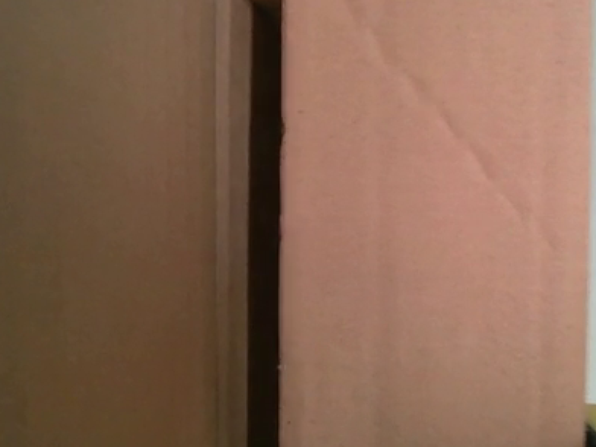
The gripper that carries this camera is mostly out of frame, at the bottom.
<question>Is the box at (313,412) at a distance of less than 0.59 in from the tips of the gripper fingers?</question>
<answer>nope</answer>
